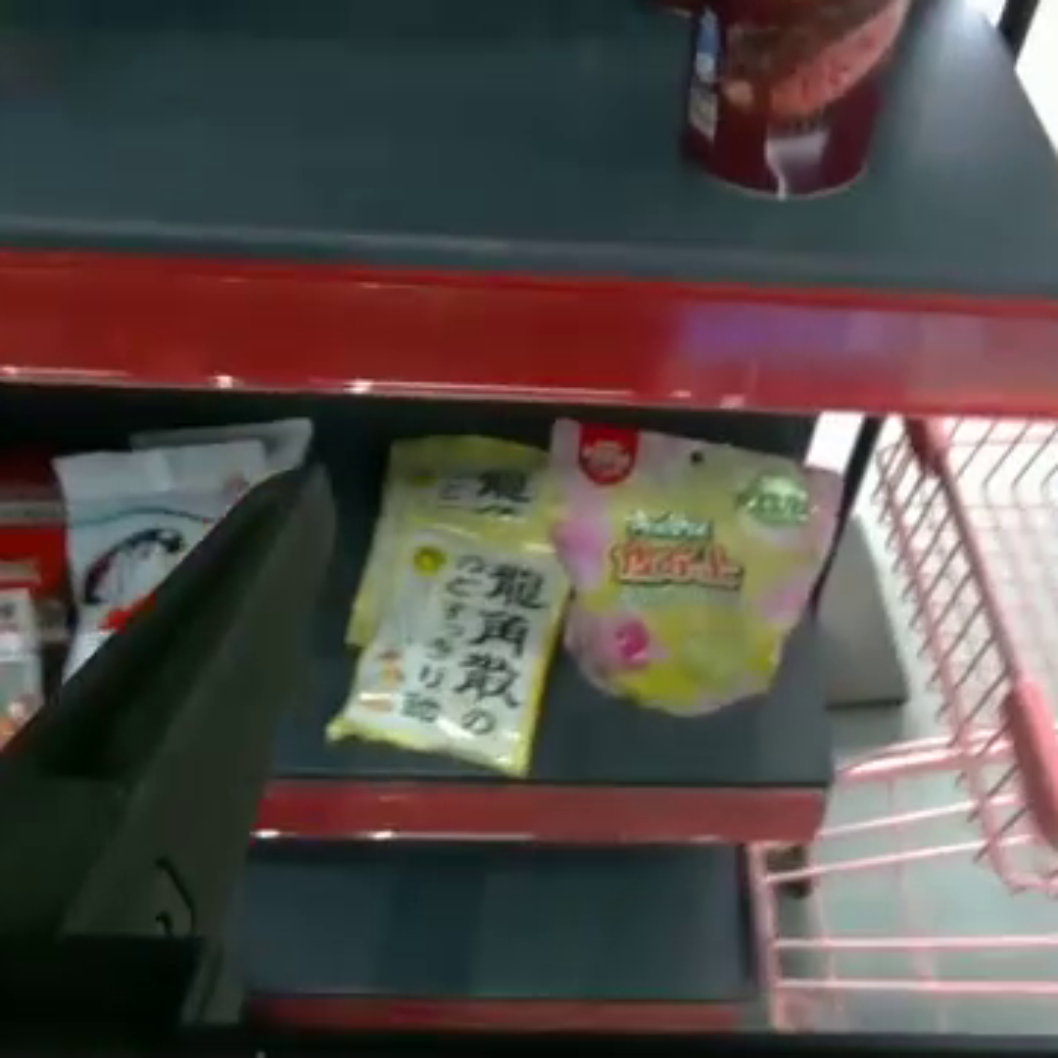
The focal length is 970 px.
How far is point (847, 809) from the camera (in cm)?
113.6
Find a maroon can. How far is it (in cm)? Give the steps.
Position in the image: (792, 57)
Endpoints: (688, 86), (881, 103)
Span in pixels = sqrt((881 - 688)**2 + (103 - 86)**2) = 194 px
Physical span ~ 6.1 cm
Depth = focal length * physical span / span in pixels = 970 * 6.1 / 194 = 30.5 cm
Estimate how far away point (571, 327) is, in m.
0.30
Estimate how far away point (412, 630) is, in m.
0.67
